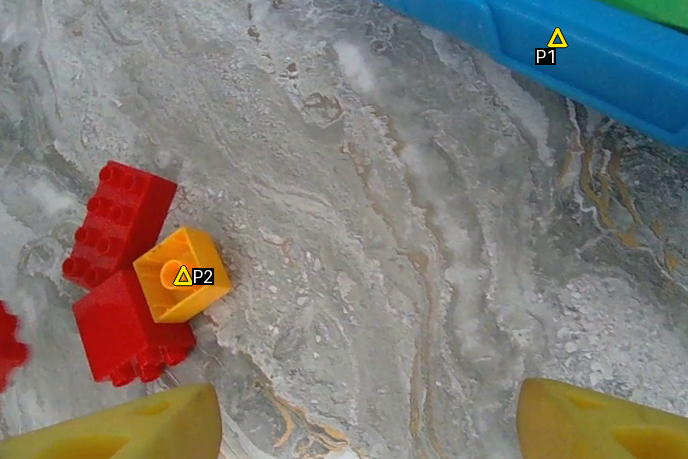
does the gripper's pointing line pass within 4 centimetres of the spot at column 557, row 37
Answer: nope
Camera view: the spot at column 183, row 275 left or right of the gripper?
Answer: left
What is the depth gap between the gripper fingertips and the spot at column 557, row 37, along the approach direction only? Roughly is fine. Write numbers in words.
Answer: eight centimetres
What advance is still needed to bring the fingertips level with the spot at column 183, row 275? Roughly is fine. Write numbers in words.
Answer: eleven centimetres
